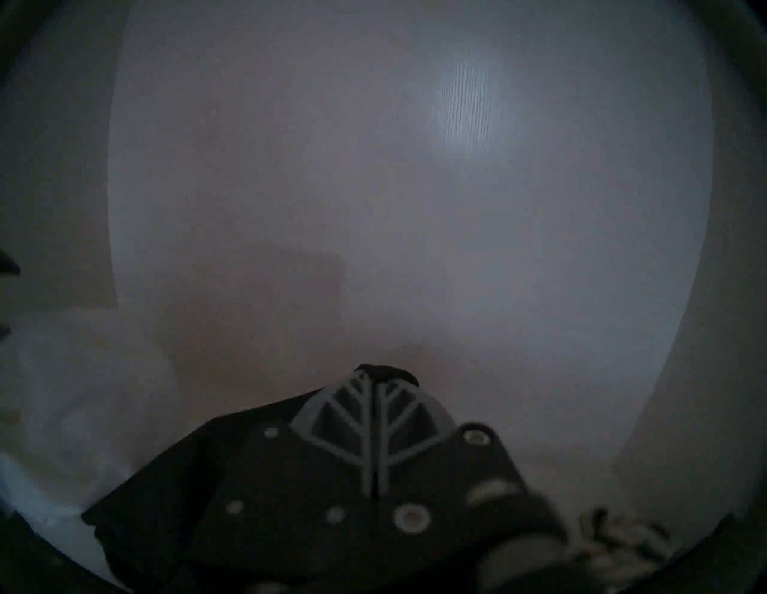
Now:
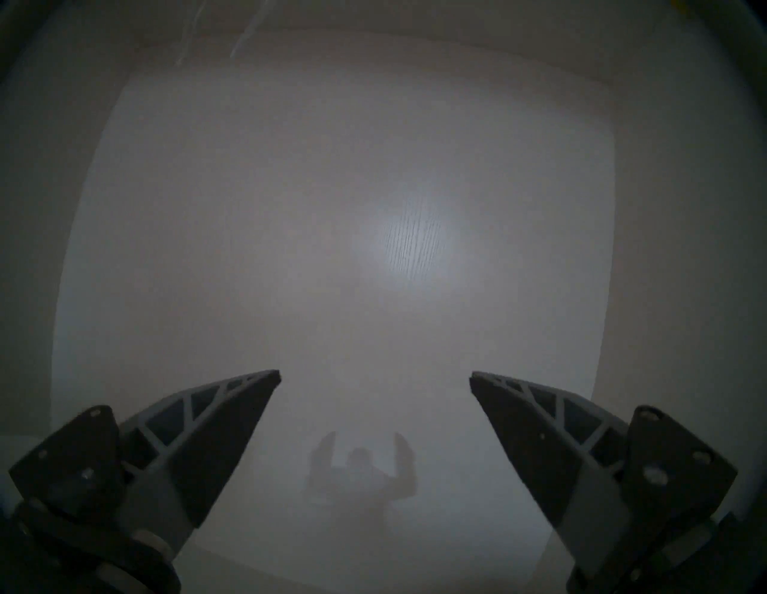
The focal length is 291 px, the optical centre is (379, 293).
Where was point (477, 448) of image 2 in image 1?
[597, 249]
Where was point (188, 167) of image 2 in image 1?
out of view
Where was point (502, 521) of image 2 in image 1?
[617, 337]
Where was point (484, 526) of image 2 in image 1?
[598, 343]
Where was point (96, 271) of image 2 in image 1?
[143, 120]
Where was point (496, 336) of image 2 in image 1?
[618, 115]
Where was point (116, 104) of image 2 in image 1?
out of view
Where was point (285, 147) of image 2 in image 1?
out of view
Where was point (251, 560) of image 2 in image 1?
hidden
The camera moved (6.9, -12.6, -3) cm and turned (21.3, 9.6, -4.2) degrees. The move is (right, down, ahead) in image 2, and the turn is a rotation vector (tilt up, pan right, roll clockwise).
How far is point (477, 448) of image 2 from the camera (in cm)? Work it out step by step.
Match in image 1: (597, 249)
Lens distortion: too large to triangulate
Depth by eye ~ 39.1 cm
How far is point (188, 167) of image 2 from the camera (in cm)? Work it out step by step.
Match in image 1: out of view, so can't triangulate
Depth by eye ~ 45.0 cm
